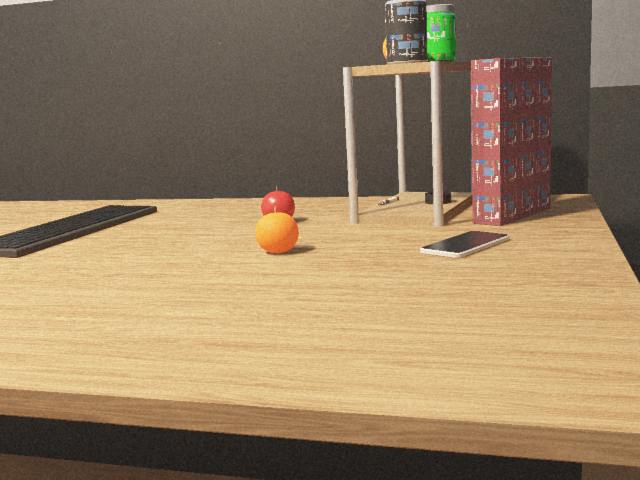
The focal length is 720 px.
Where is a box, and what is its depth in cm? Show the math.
Location: (510, 138)
Edge pixels: (511, 58), (511, 221)
Size in pixels = 221 - 58 = 163 px
Physical size ≈ 28.0 cm
Depth = focal length * physical size / size in pixels = 720 * 28.0 / 163 = 123.7 cm
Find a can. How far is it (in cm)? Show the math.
Location: (406, 31)
Edge pixels: (386, 32), (426, 31)
Size in pixels = sqrt((426 - 386)^2 + (32 - 31)^2) = 40 px
Physical size ≈ 7.0 cm
Depth = focal length * physical size / size in pixels = 720 * 7.0 / 40 = 126.0 cm
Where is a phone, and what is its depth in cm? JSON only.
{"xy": [464, 244], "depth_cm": 109.3}
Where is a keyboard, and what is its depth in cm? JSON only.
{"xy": [69, 229], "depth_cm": 135.9}
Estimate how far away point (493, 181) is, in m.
1.243
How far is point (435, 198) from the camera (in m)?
1.268
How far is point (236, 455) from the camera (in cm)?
215.6
